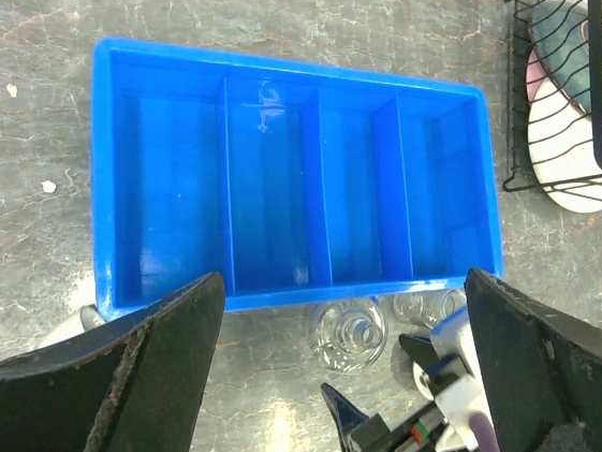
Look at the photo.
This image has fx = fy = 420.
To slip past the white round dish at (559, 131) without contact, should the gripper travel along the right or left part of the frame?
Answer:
Left
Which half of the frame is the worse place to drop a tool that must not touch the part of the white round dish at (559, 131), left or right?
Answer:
Right
